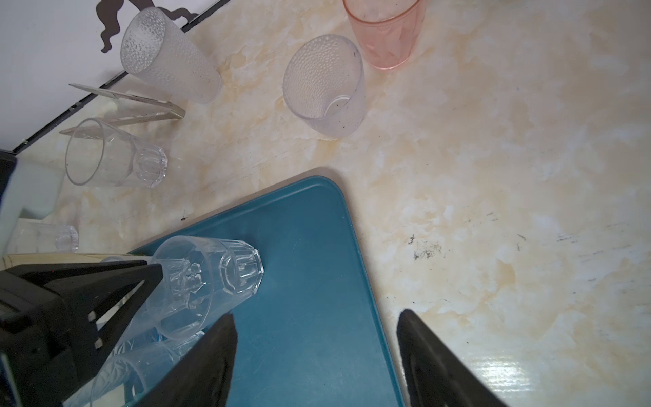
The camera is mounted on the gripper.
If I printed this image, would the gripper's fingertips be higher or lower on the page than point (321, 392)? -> higher
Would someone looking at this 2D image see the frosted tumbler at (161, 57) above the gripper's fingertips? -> yes
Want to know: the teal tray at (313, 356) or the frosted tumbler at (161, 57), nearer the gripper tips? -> the teal tray
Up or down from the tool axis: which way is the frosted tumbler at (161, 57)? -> up
